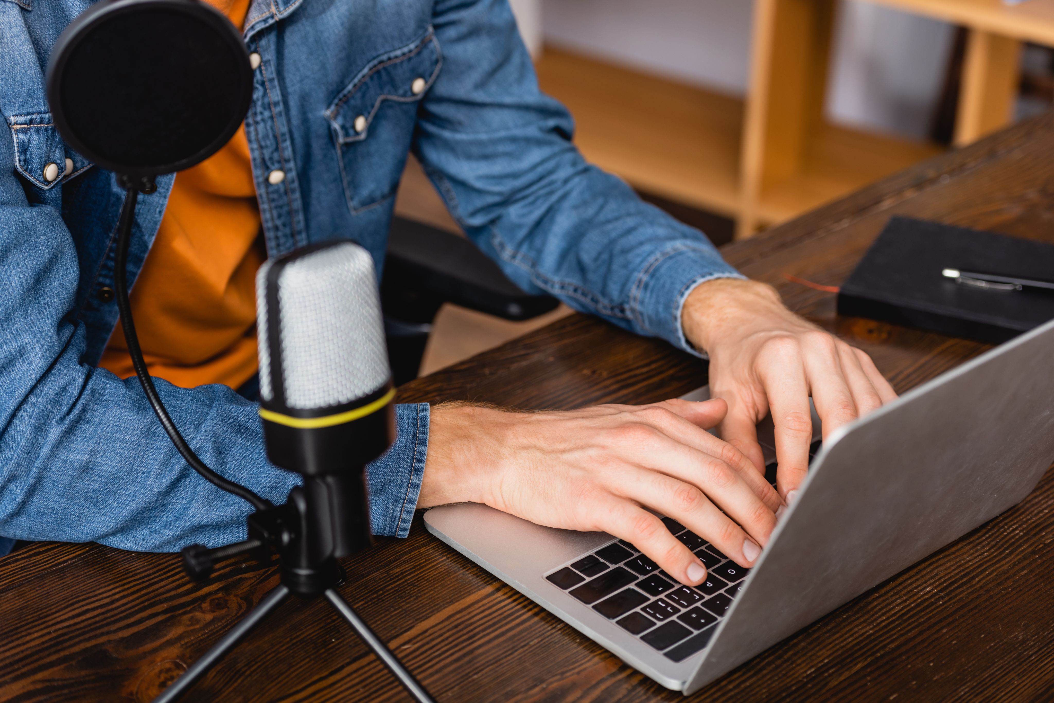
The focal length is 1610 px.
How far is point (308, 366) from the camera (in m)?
0.713
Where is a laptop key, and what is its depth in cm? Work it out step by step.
Location: (603, 585)
Endpoints: (574, 597), (631, 573)
Apparent span = sqrt((631 - 574)^2 + (597 - 573)^2) = 62 px
Actual span: about 3.3 cm
Depth = focal length * actual span / apparent span = 1610 * 3.3 / 62 = 85.7 cm
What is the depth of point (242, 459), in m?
0.936
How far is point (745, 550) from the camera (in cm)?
87.5
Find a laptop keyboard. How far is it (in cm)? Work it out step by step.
Location: (659, 590)
Endpoints: (549, 582), (745, 578)
Apparent span = sqrt((745 - 549)^2 + (582 - 578)^2) = 196 px
Actual span: about 10.5 cm
Depth = focal length * actual span / apparent span = 1610 * 10.5 / 196 = 86.2 cm
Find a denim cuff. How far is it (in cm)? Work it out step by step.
Location: (400, 473)
Endpoints: (384, 535), (418, 403)
Apparent span = sqrt((418 - 384)^2 + (535 - 403)^2) = 136 px
Actual span: about 7.8 cm
Depth = focal length * actual span / apparent span = 1610 * 7.8 / 136 = 92.3 cm
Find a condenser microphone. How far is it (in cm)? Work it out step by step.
Location: (326, 384)
Endpoints: (316, 245), (338, 555)
Apparent span = sqrt((338 - 316)^2 + (555 - 245)^2) = 311 px
Actual span: about 13.9 cm
Depth = focal length * actual span / apparent span = 1610 * 13.9 / 311 = 72.0 cm
